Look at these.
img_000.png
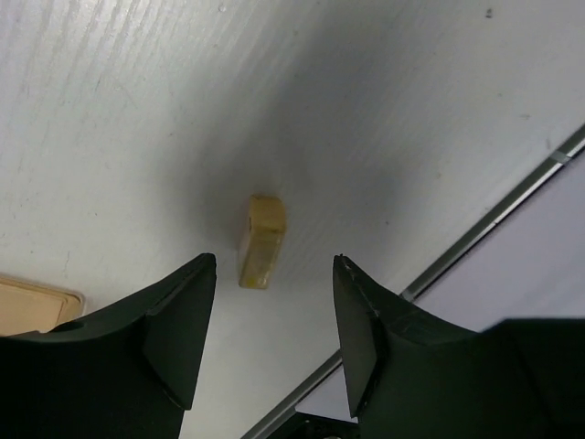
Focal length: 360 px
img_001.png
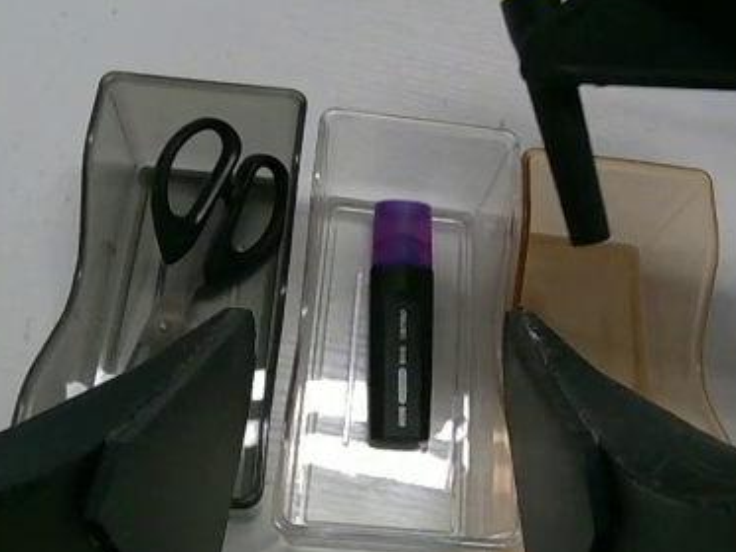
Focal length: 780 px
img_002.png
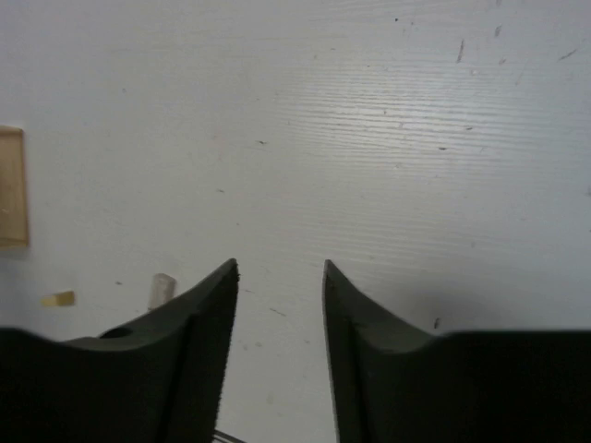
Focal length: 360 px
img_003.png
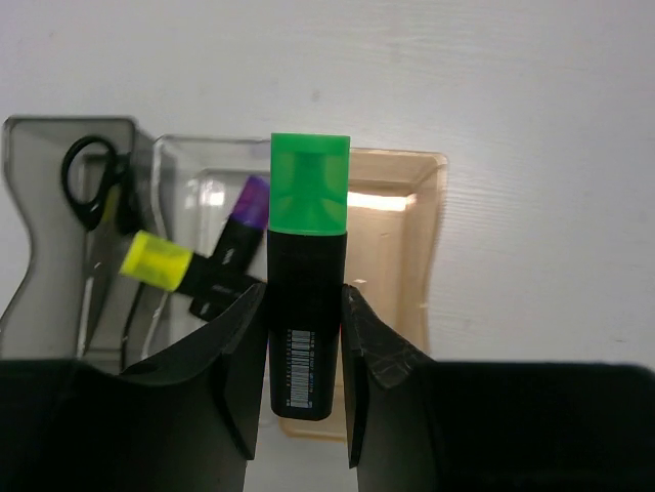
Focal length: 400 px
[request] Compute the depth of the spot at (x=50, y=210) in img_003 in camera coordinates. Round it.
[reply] 26 centimeters
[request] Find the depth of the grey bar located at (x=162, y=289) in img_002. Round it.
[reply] 37 centimeters
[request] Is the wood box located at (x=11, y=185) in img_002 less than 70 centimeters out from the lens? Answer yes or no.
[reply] yes
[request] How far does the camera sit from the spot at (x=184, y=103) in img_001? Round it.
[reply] 31 centimeters
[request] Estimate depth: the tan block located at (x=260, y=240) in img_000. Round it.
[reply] 14 centimeters
